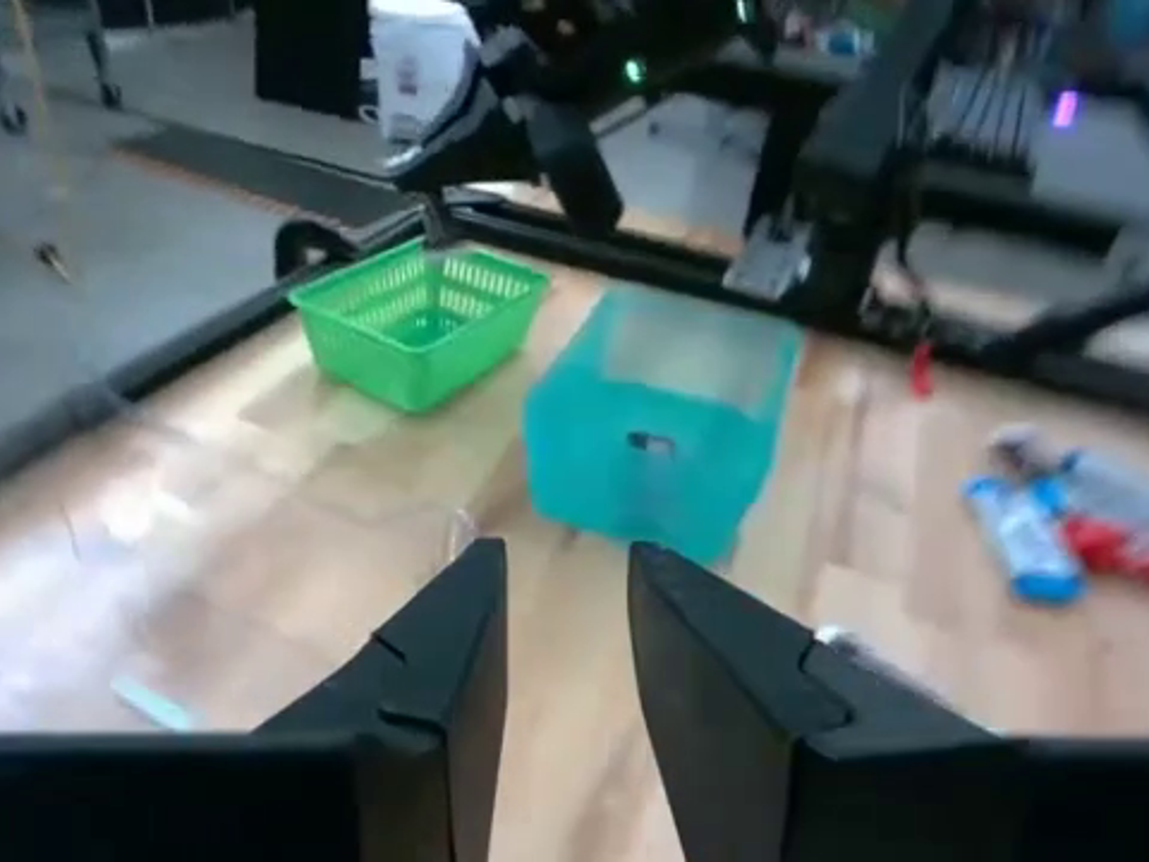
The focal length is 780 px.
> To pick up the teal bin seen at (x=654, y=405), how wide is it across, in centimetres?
It's about 12.7cm across.
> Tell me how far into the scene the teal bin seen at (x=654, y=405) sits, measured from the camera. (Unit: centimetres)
That's 52.5cm.
